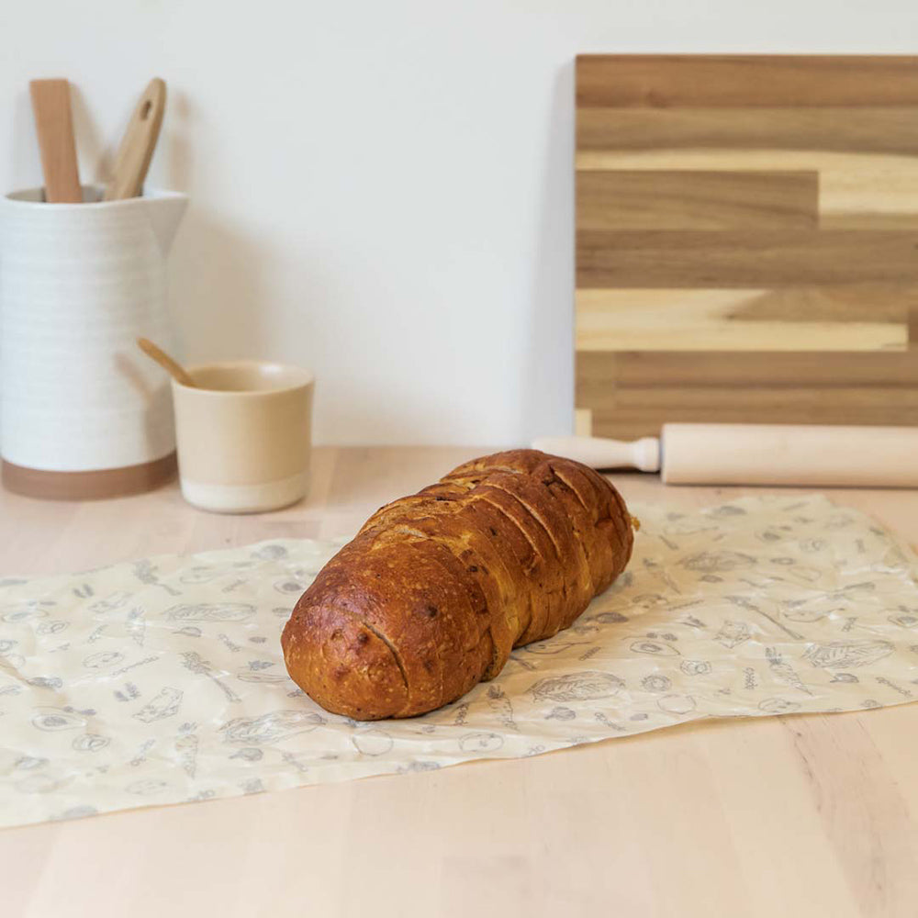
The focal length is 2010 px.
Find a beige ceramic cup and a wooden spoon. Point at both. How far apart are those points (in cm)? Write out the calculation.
Beige ceramic cup: at (243, 436), depth ~ 129.8 cm
Wooden spoon: at (138, 144), depth ~ 134.3 cm
Difference across the image ~ 21.0 cm
Depth difference = 134.3 - 129.8 = 4.5 cm
Straight-line distance = sqrt(difference across the image**2 + depth difference**2) = sqrt(21.0**2 + 4.5**2) = 21.5 cm
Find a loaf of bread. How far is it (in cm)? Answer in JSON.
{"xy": [454, 585], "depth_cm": 105.4}
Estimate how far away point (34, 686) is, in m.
1.08
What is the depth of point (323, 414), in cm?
146.6
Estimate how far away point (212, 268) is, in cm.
142.5
